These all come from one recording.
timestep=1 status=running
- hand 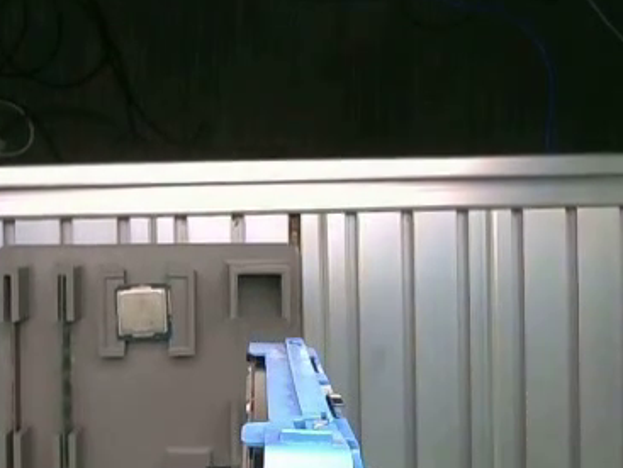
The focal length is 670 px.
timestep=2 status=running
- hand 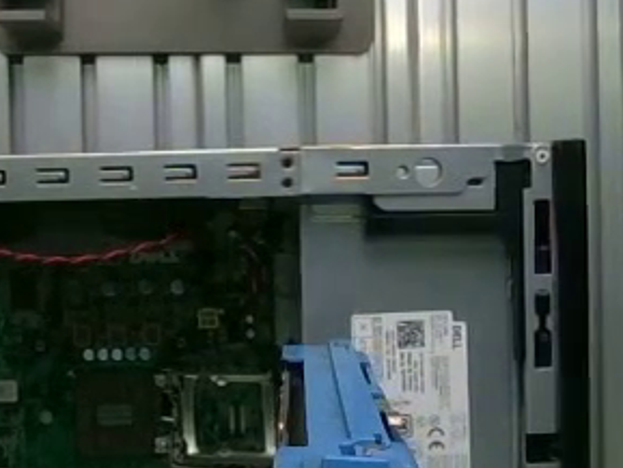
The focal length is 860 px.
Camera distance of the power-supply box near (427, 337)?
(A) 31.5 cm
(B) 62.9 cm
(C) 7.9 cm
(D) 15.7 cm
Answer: A
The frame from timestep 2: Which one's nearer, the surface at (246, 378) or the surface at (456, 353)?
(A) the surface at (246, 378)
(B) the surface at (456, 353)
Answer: B
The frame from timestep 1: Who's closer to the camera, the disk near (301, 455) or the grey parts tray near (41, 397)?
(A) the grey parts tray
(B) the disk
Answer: B
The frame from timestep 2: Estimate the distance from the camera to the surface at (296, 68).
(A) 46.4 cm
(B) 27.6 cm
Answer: A
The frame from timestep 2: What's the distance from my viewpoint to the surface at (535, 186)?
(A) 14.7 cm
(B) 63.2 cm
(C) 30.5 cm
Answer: C
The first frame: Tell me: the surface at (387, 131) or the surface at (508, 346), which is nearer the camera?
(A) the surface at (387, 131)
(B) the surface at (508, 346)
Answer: B
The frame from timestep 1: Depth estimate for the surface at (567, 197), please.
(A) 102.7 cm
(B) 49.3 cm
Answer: B
